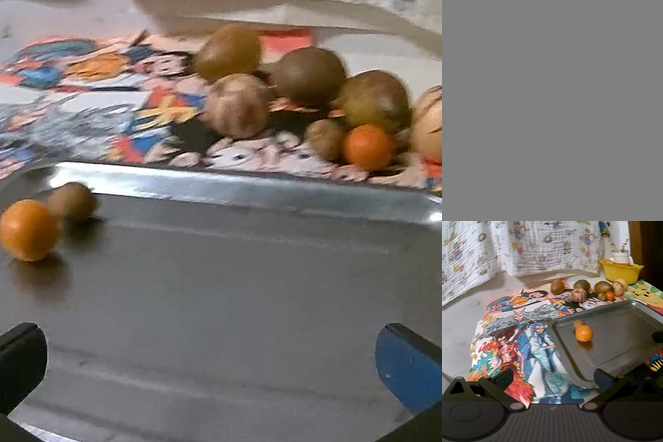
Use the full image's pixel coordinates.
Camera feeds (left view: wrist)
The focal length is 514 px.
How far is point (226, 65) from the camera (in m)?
0.46
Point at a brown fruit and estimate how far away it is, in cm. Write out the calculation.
Location: (73, 202)
Opposite edges: (58, 188), (88, 221)
Span in pixels = √((88 - 58)² + (221 - 188)²) = 45 px
True span ≈ 2.7 cm
Depth = focal length · true span / span in pixels = 514 · 2.7 / 45 = 30.8 cm
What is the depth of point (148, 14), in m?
0.56
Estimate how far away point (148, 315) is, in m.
0.24
